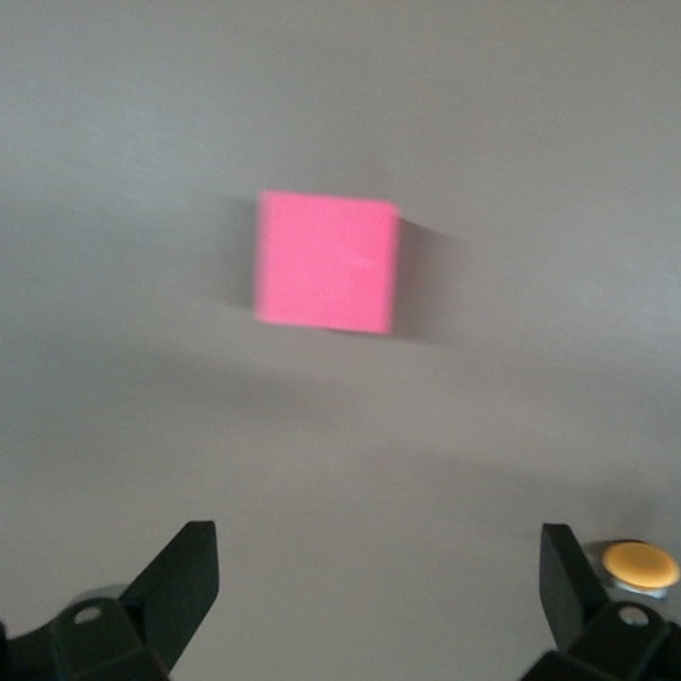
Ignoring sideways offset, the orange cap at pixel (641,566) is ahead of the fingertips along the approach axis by 14.6 cm.
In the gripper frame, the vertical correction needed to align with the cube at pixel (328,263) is 9.2 cm up.
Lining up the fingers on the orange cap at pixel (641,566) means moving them 14.2 cm to the right and 7.8 cm down.
